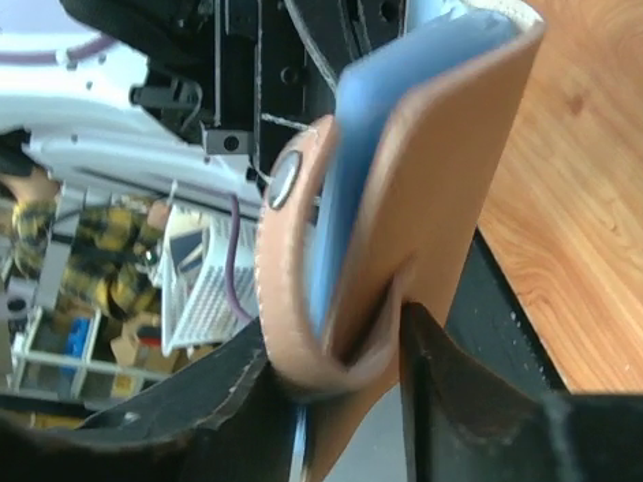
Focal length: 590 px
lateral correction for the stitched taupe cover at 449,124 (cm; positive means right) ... 2.1
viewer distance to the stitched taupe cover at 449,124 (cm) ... 11.6
